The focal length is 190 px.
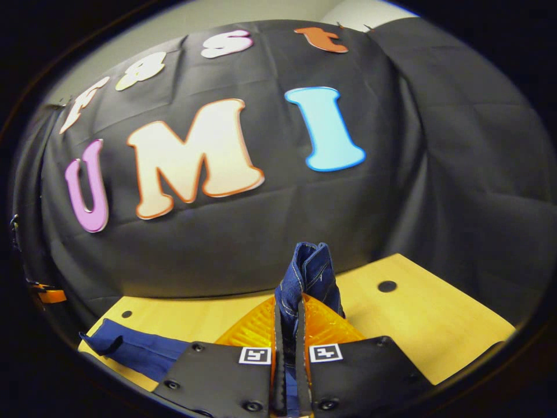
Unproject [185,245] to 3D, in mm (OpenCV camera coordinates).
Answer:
(-286, 124, 511)

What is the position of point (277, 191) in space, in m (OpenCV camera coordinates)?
(-0.003, -0.053, 0.506)

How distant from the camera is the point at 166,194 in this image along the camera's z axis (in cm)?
46.8

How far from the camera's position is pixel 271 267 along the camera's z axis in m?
0.55

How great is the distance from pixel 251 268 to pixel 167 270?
304 mm

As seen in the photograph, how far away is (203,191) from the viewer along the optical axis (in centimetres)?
47.9

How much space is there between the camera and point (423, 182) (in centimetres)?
54.2

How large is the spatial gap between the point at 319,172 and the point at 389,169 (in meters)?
0.25

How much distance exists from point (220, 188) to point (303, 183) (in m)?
0.23

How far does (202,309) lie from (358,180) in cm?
65.5

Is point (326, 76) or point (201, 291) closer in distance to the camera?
point (326, 76)

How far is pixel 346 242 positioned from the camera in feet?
1.78

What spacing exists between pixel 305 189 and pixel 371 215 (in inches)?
9.50

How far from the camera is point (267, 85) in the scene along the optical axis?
45.5 cm

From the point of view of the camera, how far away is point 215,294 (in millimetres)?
553

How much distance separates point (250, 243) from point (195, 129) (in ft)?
1.36

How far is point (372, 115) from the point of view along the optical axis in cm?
48.7

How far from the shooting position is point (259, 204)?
509mm

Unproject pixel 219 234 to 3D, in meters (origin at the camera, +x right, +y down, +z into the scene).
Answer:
(-0.172, 0.082, 0.515)
